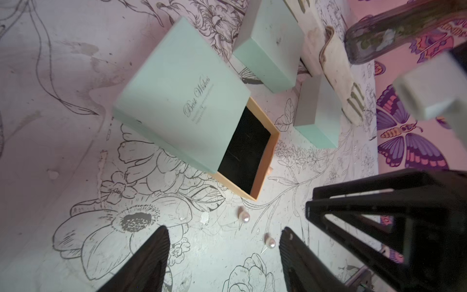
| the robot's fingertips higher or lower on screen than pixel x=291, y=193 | lower |
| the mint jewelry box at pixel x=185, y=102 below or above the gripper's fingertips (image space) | above |
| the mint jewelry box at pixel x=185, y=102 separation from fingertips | 10 cm |
